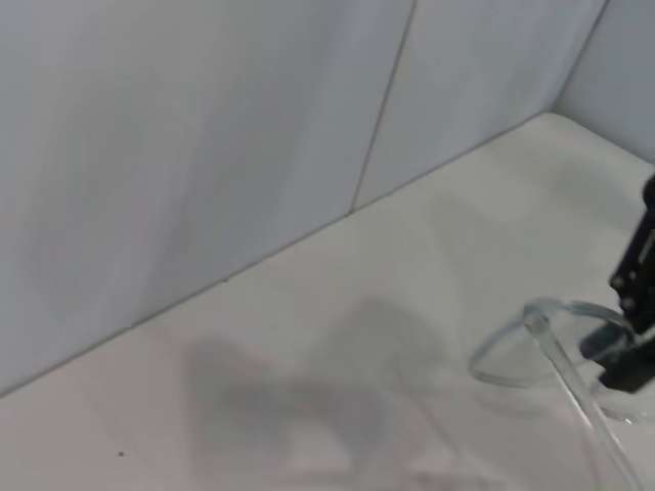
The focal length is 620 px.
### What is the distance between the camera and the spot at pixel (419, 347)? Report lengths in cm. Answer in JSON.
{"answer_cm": 44}

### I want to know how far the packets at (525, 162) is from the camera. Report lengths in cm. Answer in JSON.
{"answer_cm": null}

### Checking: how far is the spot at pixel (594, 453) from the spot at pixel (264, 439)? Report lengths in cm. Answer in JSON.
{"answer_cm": 21}

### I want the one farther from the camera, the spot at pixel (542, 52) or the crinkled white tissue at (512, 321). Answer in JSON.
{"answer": null}

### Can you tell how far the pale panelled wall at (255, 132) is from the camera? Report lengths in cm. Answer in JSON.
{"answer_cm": 37}

